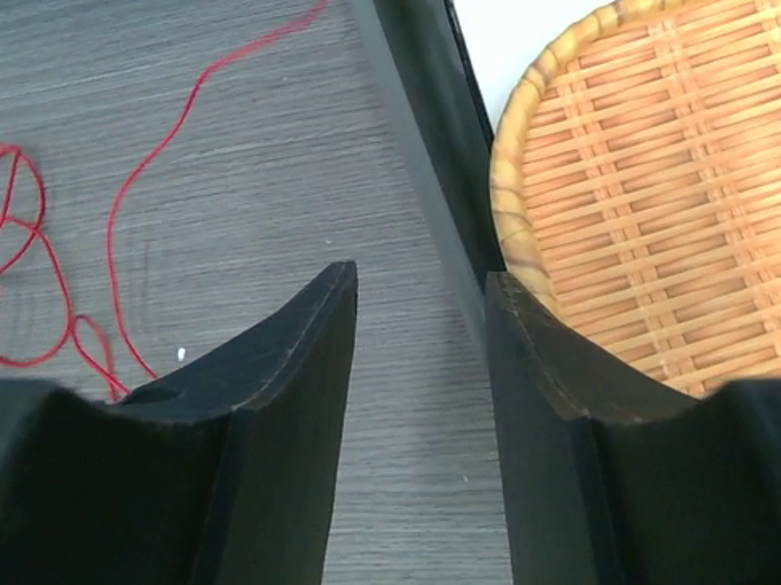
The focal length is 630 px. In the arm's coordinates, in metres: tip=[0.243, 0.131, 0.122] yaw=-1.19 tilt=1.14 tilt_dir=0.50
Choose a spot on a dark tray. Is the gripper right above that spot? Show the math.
Dark tray: pixel (433, 65)
Going straight down, the gripper lands at: (456, 308)
Gap right in the image ≈ -0.020 m
Gap up in the image ≈ 0.109 m
Image right, in the arm's axes = (cos(yaw), sin(yaw)) = (cos(-1.19), sin(-1.19)) = (0.372, -0.928)
Image up, in the arm's axes = (-sin(yaw), cos(yaw)) = (0.928, 0.372)
Move = gap right × image right + gap up × image up = -0.020 × (0.372, -0.928) + 0.109 × (0.928, 0.372) = (0.094, 0.059) m
Goal = tip + move = (0.243, 0.131) + (0.094, 0.059) = (0.337, 0.190) m
Length of the move = √(0.094² + 0.059²) = 0.111 m
Lined up (within 0.02 m)? 0.111 ≥ 0.02, so no
